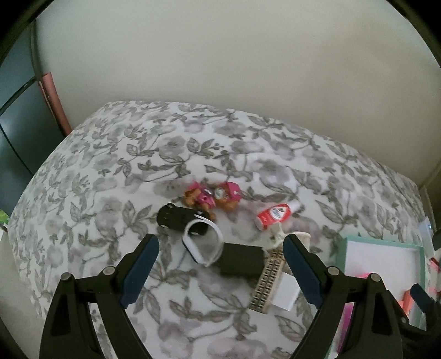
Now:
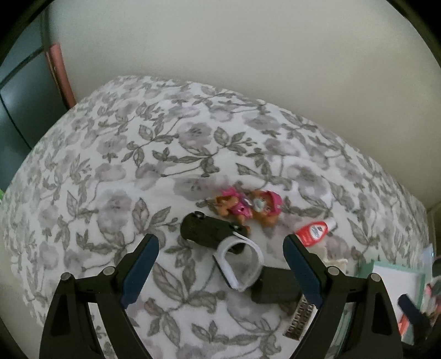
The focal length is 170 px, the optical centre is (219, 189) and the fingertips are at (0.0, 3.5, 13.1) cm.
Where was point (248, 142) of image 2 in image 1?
[216, 146]
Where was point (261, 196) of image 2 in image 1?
[221, 187]
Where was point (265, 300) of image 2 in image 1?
[228, 273]
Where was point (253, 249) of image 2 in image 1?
[212, 228]
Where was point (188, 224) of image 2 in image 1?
[163, 214]
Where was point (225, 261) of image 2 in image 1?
[189, 239]
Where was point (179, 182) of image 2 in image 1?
[158, 184]
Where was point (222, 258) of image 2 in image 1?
[186, 236]
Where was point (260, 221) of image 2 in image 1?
[223, 208]
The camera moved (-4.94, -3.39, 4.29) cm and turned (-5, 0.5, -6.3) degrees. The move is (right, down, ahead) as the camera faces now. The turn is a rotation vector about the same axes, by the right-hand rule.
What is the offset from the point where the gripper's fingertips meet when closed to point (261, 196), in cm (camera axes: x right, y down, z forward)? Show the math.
Match in image 1: (221, 187)
Lens distortion: small
Without the rotation = (221, 187) rotated by (5, -0.5, 6.3) degrees = (221, 172)
Parallax in x = 221 − 261 = -40 px
Pixels from centre = 221 − 219 = 2 px
Depth = (focal length × move right − pixels from centre × move ahead) ÷ parallax = (170 × (-4.94) − 2 × 4.29) ÷ (-40) = (-839.8 − 8.58) ÷ (-40) = -848.38 ÷ (-40) = 21.2 cm
Right of the camera = (x − centre x) × depth ÷ focal length = (261 − 219) × 21.2 ÷ 170 = 5.2 cm
Down from the camera = (y − centre y) × depth ÷ focal length = (196 − 189) × 21.2 ÷ 170 = 0.9 cm
From the fingertips = (right, down, depth) − fingertips = (5.2, 0.9, 21.2) − (0.0, 3.5, 13.1) = (5.2, -2.6, 8.1) cm
Between the fingers? no
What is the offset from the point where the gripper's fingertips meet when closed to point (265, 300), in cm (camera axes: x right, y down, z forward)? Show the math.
Match in image 1: (228, 273)
Lens distortion: too large to triangulate
Depth ≈ 14.1 cm
Right of the camera ≈ 4.6 cm
Down from the camera ≈ 11.1 cm
From the fingertips = (right, down, depth) − fingertips = (4.6, 11.1, 14.1) − (0.0, 3.5, 13.1) = (4.6, 7.6, 1.0) cm
Between the fingers? no
